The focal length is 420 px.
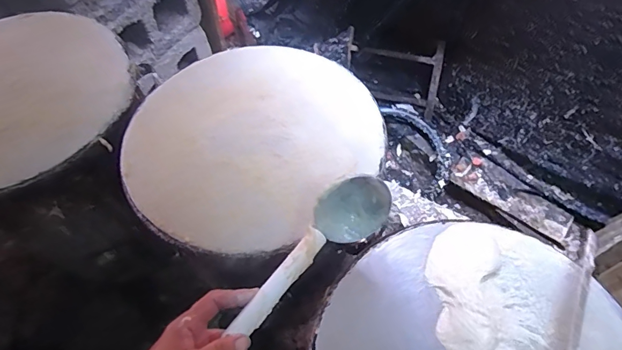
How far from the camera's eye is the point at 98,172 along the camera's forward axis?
69.3 cm

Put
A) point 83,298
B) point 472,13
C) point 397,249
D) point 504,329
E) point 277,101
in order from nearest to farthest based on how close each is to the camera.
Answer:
point 504,329
point 397,249
point 277,101
point 83,298
point 472,13

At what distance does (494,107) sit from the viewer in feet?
4.827

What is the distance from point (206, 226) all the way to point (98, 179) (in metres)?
0.275

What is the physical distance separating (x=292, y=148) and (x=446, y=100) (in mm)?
1162

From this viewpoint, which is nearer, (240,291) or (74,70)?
(240,291)

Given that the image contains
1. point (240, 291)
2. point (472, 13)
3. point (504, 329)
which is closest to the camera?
point (240, 291)

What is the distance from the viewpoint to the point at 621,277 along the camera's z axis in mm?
1009

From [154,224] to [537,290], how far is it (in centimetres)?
48.9

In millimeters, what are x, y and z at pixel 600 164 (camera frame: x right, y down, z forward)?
(874, -32, 1270)

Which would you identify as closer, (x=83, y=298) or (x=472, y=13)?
(x=83, y=298)

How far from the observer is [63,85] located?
69.1 centimetres

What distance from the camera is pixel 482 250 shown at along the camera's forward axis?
52.0cm

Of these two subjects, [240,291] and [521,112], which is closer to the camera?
[240,291]

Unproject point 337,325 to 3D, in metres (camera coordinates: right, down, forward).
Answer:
(0.030, 0.174, 0.487)

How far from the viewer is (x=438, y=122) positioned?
64.39 inches

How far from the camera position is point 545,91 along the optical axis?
1285 mm

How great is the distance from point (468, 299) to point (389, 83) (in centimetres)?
134.8

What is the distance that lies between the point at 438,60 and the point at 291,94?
1065mm

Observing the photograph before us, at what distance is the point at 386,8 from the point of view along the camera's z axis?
1.429m

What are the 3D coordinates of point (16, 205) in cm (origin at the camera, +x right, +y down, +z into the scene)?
(-46.0, 4.8, 65.8)

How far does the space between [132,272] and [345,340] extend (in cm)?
69.6

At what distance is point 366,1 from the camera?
147.7 cm
